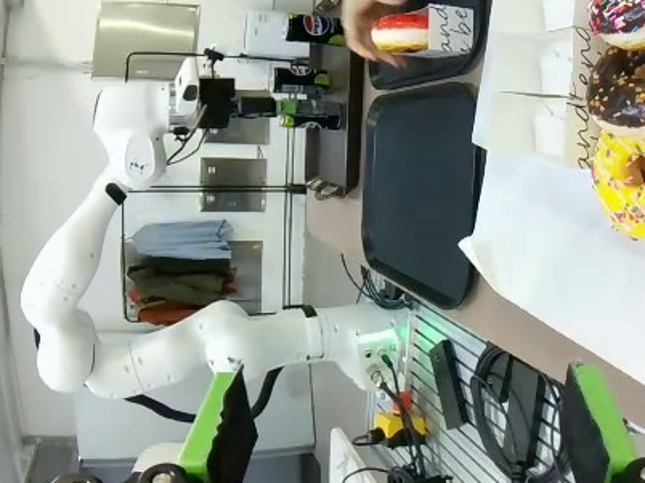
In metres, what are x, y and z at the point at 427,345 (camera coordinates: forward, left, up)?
(1.045, -0.191, -0.193)

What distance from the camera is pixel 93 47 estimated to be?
4.22 metres

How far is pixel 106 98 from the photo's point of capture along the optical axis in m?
0.92

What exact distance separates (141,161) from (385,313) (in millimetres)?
575

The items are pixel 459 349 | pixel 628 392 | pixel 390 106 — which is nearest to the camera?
pixel 628 392

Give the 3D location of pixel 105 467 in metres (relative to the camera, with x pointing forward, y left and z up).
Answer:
(4.595, 1.937, -1.967)

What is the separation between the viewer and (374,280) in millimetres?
1167

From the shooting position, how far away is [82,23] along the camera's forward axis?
164.01 inches

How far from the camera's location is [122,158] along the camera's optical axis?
924 mm

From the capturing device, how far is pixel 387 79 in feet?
2.76

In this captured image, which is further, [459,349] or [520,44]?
[459,349]

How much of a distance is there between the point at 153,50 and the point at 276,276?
209.3 cm

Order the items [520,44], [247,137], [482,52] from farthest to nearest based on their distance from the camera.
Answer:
[247,137] > [482,52] > [520,44]

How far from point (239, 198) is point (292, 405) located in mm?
1726

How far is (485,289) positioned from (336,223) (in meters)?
0.52

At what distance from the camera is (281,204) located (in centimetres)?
470.8

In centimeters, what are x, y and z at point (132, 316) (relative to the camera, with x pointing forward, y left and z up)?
(456.5, 156.1, -61.8)

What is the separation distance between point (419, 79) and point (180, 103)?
40.6 centimetres

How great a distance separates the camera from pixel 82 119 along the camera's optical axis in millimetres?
4283

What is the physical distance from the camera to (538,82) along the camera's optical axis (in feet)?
1.46

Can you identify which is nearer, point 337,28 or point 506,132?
point 506,132

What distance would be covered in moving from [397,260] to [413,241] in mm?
64
